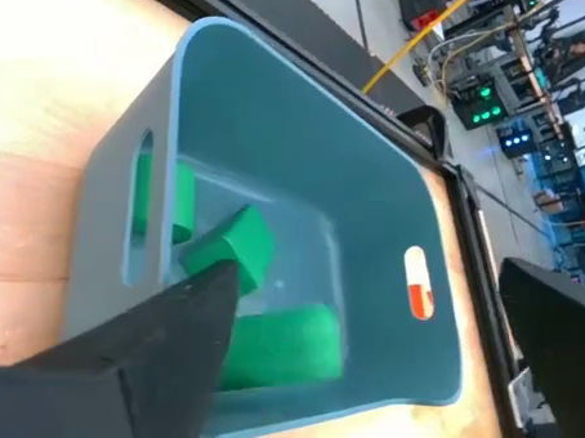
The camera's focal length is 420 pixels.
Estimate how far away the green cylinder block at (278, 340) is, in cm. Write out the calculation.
Physical span ≈ 3.0 cm
Endpoints: (276, 314), (283, 384)
Span in the image = √((283 - 276)² + (384 - 314)²) = 70 px
Depth = focal length · physical span / span in the image = 420 · 3.0 / 70 = 18.0 cm
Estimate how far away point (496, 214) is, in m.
4.186
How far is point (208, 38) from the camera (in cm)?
14.2
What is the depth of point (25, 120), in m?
0.156
